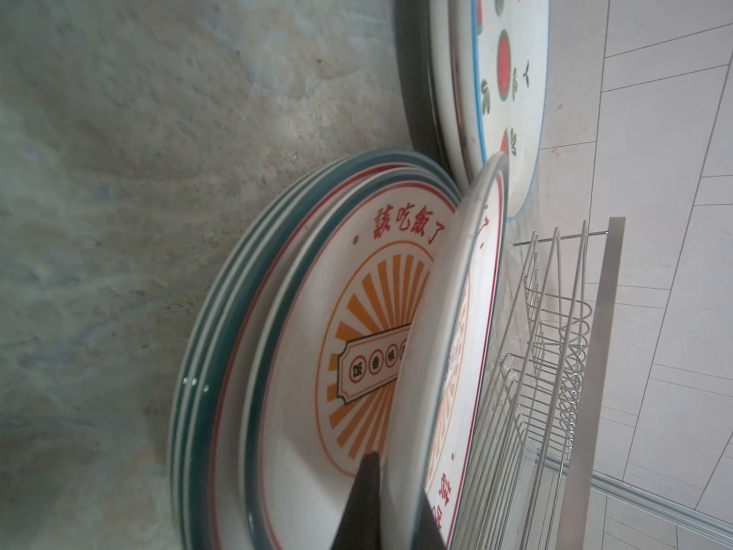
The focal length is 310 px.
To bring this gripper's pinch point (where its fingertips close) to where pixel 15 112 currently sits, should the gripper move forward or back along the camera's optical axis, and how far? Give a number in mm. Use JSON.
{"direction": "back", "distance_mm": 17}

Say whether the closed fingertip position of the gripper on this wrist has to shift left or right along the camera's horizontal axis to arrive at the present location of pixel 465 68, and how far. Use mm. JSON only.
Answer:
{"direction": "right", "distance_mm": 42}

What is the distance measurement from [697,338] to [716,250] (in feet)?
0.52

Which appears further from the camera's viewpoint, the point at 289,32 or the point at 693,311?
the point at 693,311

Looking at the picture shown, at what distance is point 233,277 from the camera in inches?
3.16

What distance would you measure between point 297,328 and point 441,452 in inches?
5.36

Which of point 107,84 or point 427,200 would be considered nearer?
point 107,84

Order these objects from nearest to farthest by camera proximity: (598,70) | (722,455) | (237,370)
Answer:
(237,370), (598,70), (722,455)

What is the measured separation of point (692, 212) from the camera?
42.9cm

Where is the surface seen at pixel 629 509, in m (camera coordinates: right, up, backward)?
(0.659, -0.547, -0.702)

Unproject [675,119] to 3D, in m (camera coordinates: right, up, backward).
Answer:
(0.408, 0.191, -0.398)

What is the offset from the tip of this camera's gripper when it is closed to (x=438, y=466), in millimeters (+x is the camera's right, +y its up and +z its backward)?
(39, -50, -82)

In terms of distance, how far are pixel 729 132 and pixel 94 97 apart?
61.3cm

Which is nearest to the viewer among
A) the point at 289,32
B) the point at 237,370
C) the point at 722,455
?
the point at 237,370

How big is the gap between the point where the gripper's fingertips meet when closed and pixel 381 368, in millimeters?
49

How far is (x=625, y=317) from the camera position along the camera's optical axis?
1.806 ft

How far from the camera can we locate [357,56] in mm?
154

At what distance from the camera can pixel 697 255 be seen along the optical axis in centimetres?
44.7

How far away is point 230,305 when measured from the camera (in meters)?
0.08

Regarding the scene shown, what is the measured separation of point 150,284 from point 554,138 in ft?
1.88

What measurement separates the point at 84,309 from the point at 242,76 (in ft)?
0.27

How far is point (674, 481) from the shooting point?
0.65 meters

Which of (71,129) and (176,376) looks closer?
(71,129)

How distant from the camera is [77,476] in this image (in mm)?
84

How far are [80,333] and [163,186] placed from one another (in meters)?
0.04

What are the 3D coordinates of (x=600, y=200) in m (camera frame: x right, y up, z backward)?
(0.381, 0.112, -0.488)

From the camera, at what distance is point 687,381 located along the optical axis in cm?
53.6
